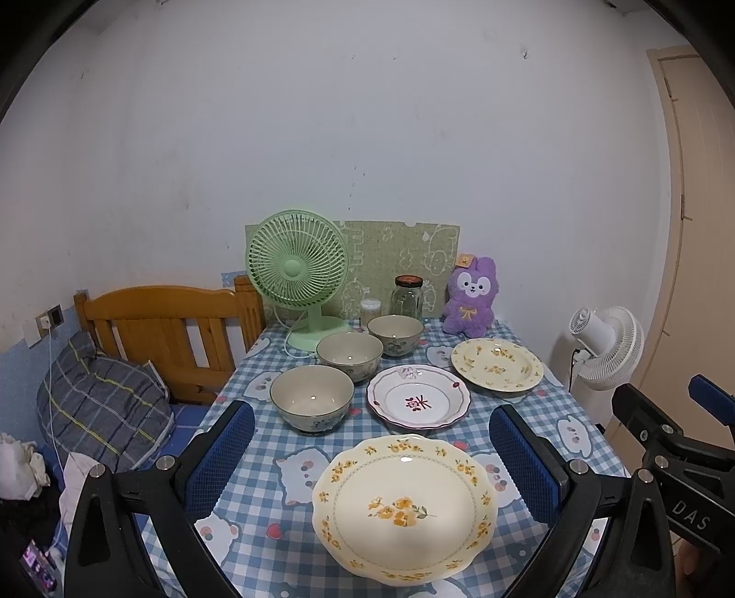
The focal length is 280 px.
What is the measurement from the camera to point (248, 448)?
1.214 feet

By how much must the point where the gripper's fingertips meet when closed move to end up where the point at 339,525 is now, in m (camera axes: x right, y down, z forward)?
(-0.035, 0.192, 0.124)

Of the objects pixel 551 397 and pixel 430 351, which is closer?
pixel 551 397

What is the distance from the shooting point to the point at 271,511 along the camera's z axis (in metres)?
0.28

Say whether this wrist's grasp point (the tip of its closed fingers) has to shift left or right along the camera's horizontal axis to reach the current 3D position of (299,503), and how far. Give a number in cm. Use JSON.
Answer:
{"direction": "left", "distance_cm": 8.9}

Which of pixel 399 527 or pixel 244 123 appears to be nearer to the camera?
pixel 399 527

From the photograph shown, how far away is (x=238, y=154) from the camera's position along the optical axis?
0.62 metres

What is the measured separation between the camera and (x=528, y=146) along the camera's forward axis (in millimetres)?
616

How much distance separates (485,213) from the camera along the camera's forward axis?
2.317 feet

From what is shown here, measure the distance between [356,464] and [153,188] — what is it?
0.95 meters

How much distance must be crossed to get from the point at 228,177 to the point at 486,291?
775mm

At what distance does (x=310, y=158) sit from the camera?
640 mm

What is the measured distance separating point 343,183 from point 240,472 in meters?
0.68

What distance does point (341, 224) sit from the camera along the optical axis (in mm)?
717

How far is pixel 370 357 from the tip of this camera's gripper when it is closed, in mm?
426

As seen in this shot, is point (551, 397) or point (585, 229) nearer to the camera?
point (551, 397)

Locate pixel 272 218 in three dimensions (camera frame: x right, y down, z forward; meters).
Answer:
(-0.191, -0.200, 0.502)

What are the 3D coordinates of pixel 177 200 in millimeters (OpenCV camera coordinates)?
(-587, -367, 652)

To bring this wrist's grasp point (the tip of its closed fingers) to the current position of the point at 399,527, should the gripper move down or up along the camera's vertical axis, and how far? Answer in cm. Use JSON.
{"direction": "down", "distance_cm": 20.2}

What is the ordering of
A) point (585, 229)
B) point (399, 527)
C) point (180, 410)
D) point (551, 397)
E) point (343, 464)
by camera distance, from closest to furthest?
point (399, 527) < point (343, 464) < point (551, 397) < point (585, 229) < point (180, 410)

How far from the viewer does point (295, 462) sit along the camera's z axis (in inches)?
13.99

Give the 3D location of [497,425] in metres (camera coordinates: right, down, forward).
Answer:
(0.052, 0.042, 0.101)

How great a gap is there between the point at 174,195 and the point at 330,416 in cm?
79.9

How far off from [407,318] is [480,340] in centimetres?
18.4

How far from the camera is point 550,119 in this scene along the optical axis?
0.57 metres

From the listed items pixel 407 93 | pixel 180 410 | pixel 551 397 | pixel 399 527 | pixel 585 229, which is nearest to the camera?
pixel 399 527

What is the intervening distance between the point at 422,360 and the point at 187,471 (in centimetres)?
58.0
